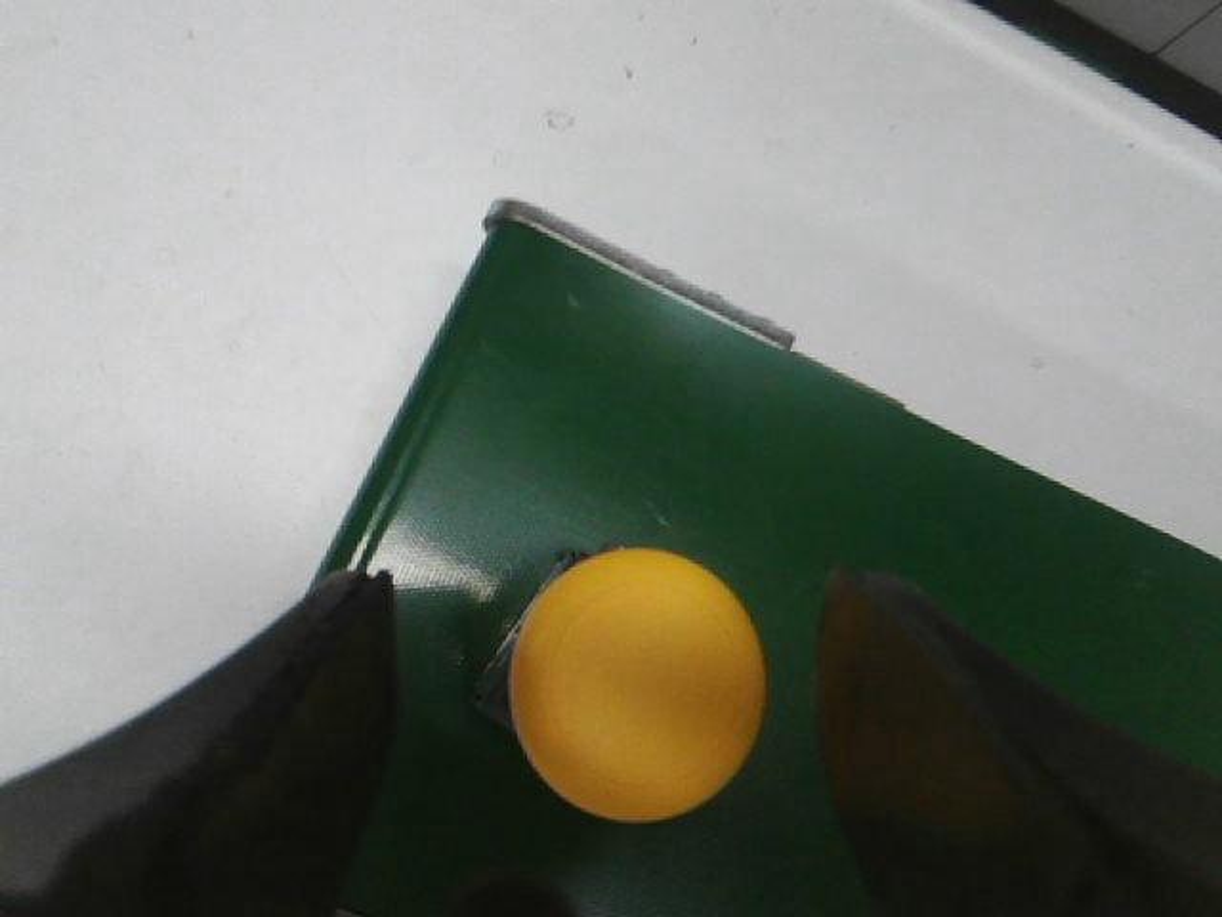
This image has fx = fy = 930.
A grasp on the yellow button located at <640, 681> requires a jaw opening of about 3.8 cm.
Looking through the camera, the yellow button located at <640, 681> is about 12.9 cm away.
